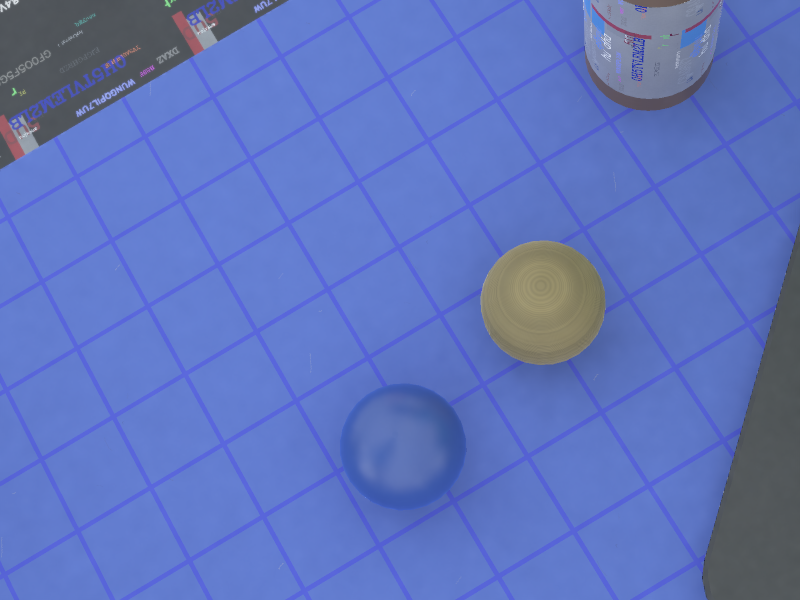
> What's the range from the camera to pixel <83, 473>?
About 736 mm
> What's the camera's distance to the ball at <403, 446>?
About 663 mm
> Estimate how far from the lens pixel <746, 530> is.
About 681 mm
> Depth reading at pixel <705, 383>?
About 711 mm
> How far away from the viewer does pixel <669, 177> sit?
About 740 mm
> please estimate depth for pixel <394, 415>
About 668 mm
